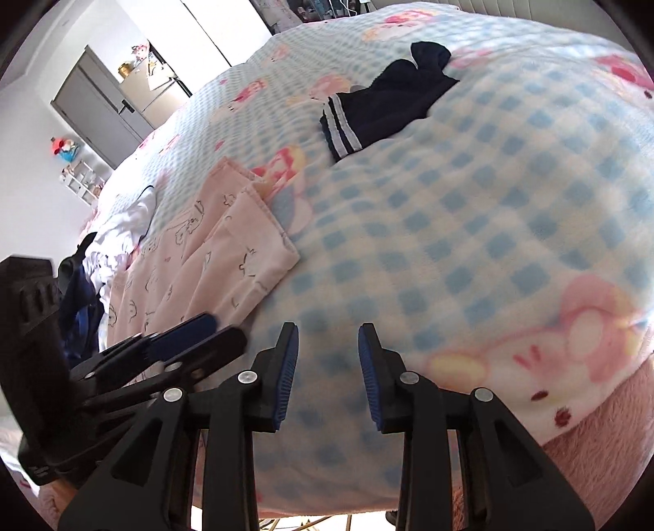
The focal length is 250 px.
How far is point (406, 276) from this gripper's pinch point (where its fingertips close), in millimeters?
59

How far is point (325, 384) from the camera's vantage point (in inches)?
5.32

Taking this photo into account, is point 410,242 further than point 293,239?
No

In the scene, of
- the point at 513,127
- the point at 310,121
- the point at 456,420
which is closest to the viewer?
the point at 456,420

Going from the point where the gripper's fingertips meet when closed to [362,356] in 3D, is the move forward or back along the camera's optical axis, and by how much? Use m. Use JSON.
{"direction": "back", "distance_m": 0.021}

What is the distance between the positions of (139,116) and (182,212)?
2653 millimetres

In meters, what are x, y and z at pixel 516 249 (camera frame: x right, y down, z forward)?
(0.099, -0.009, 0.102)

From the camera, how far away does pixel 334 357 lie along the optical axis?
0.138 metres

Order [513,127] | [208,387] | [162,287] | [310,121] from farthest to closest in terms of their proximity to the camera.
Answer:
[310,121], [162,287], [208,387], [513,127]

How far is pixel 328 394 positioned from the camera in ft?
0.436

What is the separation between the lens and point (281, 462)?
0.128 m

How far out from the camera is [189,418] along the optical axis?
0.204 feet

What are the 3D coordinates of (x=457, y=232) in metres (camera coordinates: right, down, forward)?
(0.082, -0.022, 0.140)

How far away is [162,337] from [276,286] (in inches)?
3.58

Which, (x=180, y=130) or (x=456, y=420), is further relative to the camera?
(x=180, y=130)

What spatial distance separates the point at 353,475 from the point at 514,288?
13.5 cm

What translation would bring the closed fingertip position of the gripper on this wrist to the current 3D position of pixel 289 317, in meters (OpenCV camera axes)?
(-0.024, -0.004, 0.029)

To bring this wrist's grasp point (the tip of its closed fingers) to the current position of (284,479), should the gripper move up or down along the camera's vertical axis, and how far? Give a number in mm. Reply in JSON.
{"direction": "down", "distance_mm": 108}

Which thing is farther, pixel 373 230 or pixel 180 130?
pixel 180 130

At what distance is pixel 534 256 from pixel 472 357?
0.194 feet

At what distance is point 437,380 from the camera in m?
0.105

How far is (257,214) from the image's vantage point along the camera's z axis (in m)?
0.236

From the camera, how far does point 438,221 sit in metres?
0.153

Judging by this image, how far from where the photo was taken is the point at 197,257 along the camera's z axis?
0.248 metres

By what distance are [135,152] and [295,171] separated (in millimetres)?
1197

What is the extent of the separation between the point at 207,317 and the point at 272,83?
2.309 feet

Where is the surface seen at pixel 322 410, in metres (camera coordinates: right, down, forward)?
(-0.002, 0.085, 0.131)
